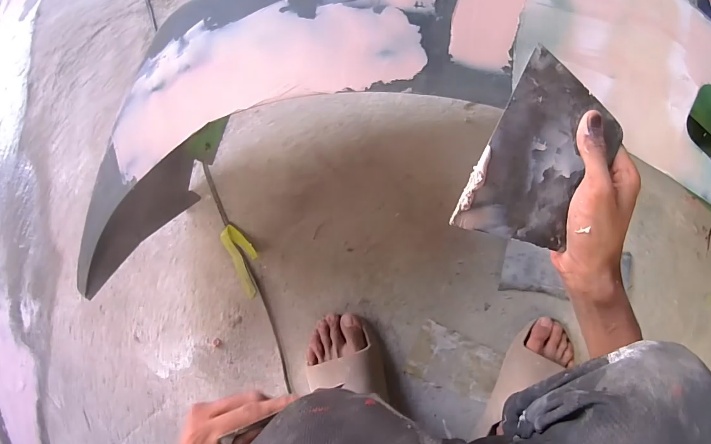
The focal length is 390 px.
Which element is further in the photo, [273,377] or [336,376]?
[273,377]

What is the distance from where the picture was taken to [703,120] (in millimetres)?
362

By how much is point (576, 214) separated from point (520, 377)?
36.3 cm

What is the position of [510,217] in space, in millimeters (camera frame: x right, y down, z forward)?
(110, -5, 264)

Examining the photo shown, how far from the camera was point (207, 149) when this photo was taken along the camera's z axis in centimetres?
60.5

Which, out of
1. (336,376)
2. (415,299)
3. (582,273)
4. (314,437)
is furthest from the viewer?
(415,299)

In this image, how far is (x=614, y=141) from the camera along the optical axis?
24.9 cm

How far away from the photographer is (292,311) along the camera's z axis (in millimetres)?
613

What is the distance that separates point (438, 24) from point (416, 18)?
2.0 cm

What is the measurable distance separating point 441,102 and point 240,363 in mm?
542

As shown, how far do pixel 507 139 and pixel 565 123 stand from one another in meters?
0.049

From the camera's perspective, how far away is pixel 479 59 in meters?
0.299

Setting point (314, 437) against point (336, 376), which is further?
point (336, 376)

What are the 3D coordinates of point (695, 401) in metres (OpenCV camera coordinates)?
(0.168, 0.086, 0.124)

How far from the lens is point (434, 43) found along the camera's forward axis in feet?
1.000

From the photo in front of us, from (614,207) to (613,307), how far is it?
0.271 feet

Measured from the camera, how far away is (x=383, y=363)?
59.1cm

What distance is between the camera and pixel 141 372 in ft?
2.136

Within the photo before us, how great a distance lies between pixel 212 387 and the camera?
63.1 cm

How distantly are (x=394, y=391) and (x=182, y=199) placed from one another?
0.471 meters

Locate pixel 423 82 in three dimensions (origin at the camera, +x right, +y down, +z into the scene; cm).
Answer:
(5.4, -12.0, 31.4)

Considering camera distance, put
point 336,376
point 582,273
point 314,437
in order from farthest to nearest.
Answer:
point 336,376 > point 582,273 > point 314,437

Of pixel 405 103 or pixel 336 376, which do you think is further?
pixel 405 103
